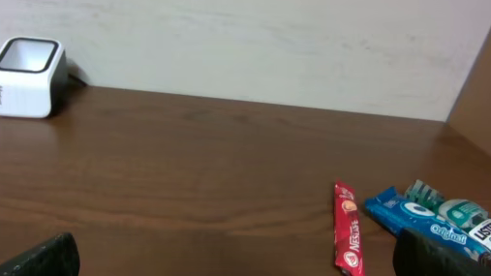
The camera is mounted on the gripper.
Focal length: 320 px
[request] How far must I translate sideways so my jaws align with the blue packet? In millimeters, please.
[reply] right by 189 mm
[request] I want to know the distance between the gripper fingertips and the red snack bar. In millimeters, please.
[reply] 263 mm
[request] What's the remaining forward stroke to the blue packet? In millimeters, please.
[reply] 216 mm
